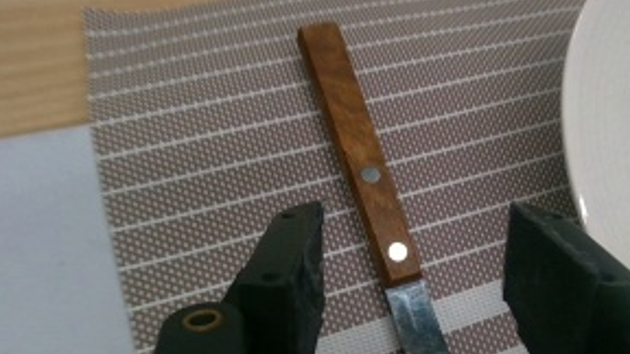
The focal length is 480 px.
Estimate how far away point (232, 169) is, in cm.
16.4
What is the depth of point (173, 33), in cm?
18.2
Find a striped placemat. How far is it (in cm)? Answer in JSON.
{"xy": [211, 140], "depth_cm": 16.5}
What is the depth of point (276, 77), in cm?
17.7
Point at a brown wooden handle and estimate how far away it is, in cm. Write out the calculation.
Pixel: (320, 40)
Opposite edges: (341, 160), (378, 147)
Apparent size = sqrt((378 - 341)^2 + (160 - 147)^2) = 39 px
Actual size ≈ 1.4 cm
Depth = focal length * actual size / apparent size = 480 * 1.4 / 39 = 17.2 cm
